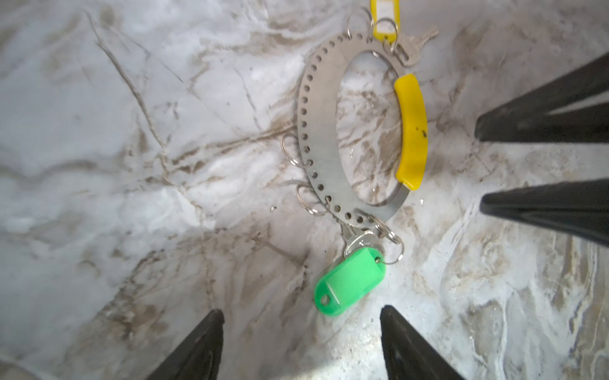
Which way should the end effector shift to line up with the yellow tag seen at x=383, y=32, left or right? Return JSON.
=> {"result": "right"}
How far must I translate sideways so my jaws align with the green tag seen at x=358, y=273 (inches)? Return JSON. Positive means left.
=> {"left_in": -1.4}
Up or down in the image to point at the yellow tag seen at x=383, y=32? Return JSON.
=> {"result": "up"}
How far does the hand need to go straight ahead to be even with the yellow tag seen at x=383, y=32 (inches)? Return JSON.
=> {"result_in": 5.7}
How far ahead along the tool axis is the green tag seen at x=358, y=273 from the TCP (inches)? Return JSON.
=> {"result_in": 1.3}
